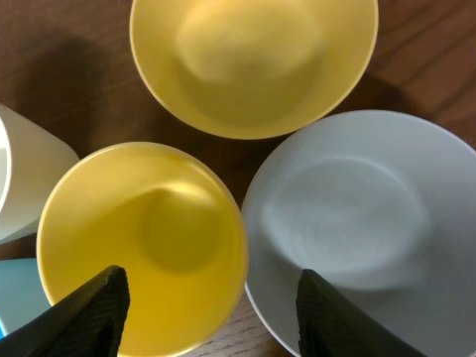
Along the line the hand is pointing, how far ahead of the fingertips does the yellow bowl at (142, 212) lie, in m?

0.074 m

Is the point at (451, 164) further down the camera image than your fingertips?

no

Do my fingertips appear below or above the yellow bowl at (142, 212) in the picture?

below

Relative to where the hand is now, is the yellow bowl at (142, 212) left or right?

left

